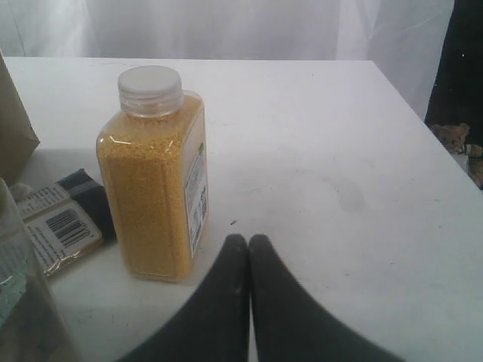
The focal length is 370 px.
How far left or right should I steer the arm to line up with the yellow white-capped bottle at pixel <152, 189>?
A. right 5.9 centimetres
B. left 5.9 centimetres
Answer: B
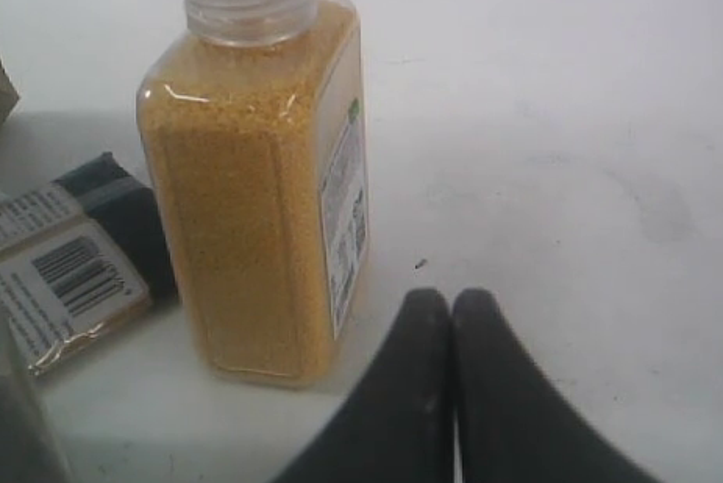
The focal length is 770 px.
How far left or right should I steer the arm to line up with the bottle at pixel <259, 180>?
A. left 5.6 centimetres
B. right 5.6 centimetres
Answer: A
